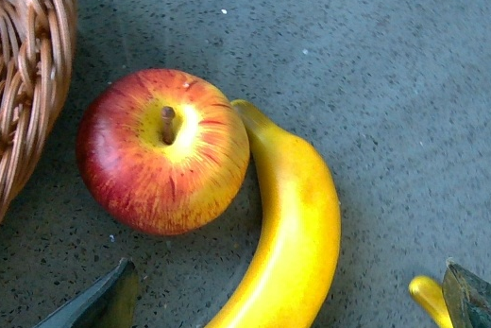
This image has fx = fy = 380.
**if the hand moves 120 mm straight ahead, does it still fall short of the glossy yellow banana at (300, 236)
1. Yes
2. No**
2

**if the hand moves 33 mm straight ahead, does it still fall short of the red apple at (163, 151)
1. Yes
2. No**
1

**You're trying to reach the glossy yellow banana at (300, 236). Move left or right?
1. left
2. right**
2

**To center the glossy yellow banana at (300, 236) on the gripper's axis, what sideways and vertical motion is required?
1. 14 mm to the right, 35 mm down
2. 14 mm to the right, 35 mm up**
1

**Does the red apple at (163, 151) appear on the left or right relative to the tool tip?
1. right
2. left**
2

